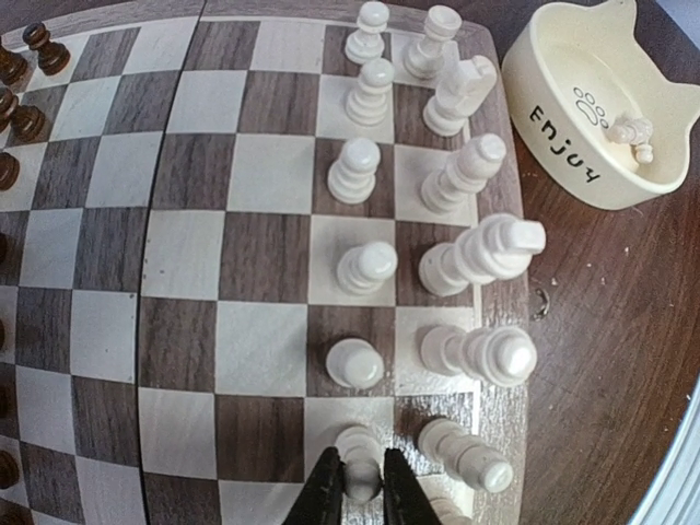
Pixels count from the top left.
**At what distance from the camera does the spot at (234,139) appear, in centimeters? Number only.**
12.4

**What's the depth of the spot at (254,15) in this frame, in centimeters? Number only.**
13.4

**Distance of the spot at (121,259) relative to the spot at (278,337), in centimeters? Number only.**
6.2

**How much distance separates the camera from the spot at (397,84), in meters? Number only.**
0.139

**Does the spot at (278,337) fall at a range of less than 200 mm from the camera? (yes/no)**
yes

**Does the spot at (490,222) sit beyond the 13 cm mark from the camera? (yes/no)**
no

